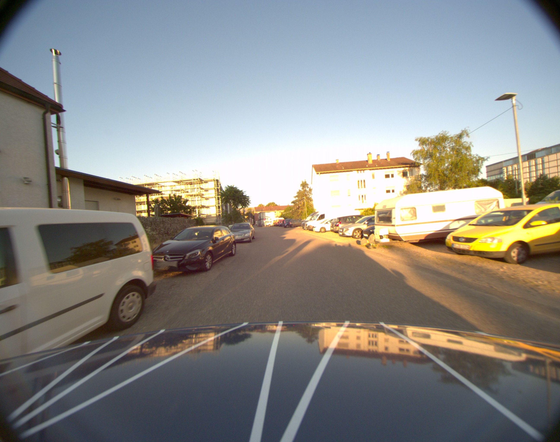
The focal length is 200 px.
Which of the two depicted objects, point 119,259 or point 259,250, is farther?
point 259,250

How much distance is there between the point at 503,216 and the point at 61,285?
10.2 meters

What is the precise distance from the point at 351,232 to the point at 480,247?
26.1 feet

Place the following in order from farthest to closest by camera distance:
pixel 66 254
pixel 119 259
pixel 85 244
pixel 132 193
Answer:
pixel 132 193, pixel 119 259, pixel 85 244, pixel 66 254

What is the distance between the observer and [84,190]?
9.63 m

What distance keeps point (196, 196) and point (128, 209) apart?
34.3 m

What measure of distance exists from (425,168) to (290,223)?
75.8 ft

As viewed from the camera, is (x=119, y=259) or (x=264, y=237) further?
(x=264, y=237)

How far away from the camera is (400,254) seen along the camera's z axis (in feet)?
27.0

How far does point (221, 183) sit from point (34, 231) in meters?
51.8

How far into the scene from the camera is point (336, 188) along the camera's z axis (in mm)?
36254

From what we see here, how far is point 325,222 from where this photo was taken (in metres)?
21.2

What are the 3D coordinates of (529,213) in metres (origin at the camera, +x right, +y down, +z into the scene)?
(7.18, -0.29, 5.68)

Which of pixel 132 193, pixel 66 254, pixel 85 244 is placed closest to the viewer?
pixel 66 254

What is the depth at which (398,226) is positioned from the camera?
8.45 meters

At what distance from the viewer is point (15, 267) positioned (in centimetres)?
185

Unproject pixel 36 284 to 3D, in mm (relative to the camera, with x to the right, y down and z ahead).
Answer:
(-2420, 611, 1944)

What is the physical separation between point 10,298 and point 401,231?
10.1m

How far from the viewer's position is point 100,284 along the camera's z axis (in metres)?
2.59

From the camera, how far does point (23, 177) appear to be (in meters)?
6.67

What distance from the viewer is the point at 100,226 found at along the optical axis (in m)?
2.85

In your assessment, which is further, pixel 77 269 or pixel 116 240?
pixel 116 240

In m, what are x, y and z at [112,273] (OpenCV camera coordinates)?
(-2.39, 0.71, 2.79)
